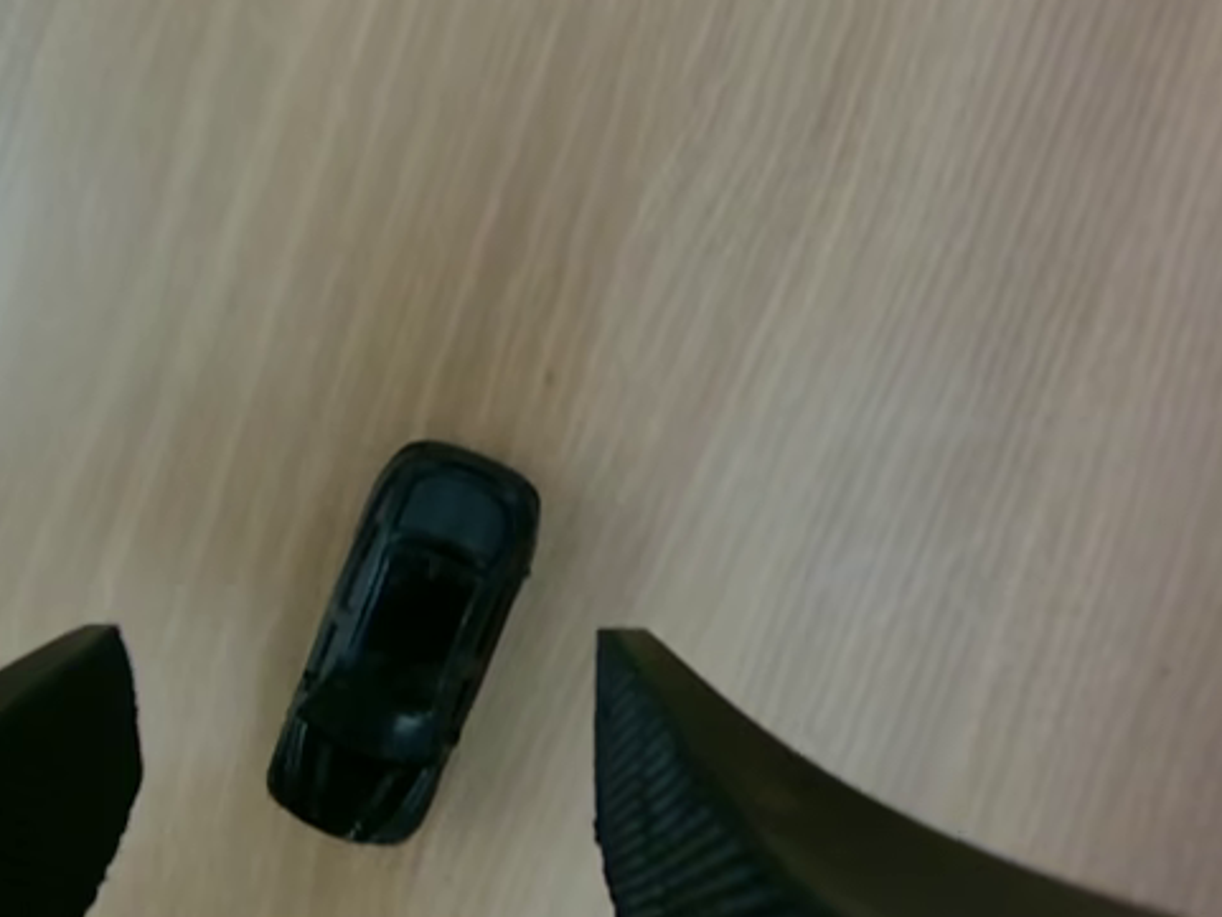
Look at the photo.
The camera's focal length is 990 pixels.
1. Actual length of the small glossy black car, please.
65 millimetres
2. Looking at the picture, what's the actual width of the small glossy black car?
26 millimetres
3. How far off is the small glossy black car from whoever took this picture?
152 millimetres
